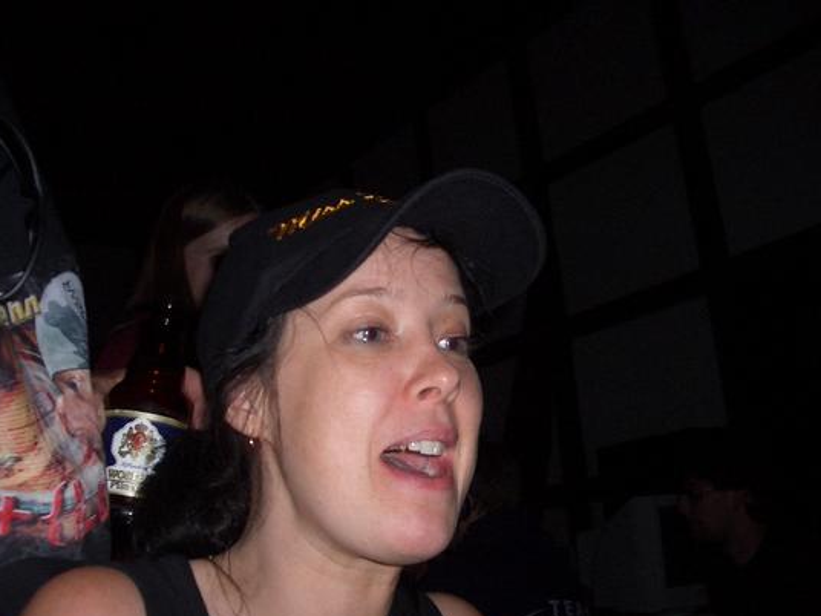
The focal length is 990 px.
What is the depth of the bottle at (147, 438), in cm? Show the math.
Opposite edges: (168, 301), (114, 556)
True span ≈ 20.0 cm
Span in the image = sqrt((168 - 114)^2 + (556 - 301)^2) = 261 px
Distance from the camera = focal length * true span / span in the image = 990 * 20.0 / 261 = 75.9 cm
